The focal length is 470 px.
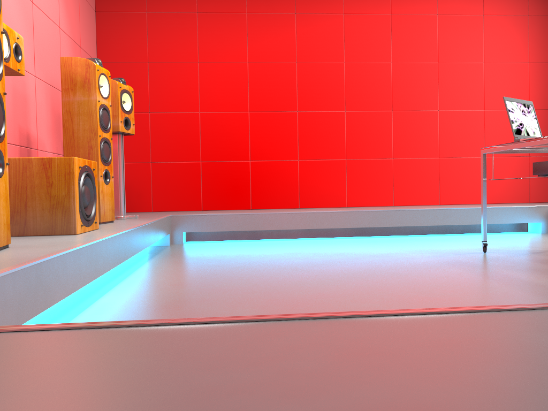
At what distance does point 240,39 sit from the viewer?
482 centimetres

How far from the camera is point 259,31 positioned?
483 centimetres

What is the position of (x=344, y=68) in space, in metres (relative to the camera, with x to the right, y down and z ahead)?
(0.73, -1.42, 4.91)

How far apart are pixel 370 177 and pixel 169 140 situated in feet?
6.89

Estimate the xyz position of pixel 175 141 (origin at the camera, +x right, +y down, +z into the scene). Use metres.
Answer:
(-0.99, -0.65, 4.80)

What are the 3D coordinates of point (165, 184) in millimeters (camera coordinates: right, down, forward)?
(-1096, -214, 4802)

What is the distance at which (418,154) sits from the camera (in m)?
5.00

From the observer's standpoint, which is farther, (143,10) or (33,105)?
(143,10)

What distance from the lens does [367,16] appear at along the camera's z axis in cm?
492

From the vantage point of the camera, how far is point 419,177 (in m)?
5.01

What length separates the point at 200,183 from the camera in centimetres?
483

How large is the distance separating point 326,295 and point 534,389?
5.04 ft

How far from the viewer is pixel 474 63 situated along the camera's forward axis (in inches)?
198

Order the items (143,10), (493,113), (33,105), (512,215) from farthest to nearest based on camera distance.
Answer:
(493,113)
(143,10)
(512,215)
(33,105)

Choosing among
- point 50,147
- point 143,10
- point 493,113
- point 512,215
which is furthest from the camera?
point 493,113

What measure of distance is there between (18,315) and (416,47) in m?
4.74

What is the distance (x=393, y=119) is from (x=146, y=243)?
3090mm

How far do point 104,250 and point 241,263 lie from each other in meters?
1.02

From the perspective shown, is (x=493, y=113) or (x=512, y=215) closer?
(x=512, y=215)

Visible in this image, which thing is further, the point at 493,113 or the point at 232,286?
the point at 493,113

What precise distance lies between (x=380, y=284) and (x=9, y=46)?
7.07 feet

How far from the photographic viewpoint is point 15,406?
1.34 ft

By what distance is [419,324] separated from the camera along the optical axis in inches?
24.9
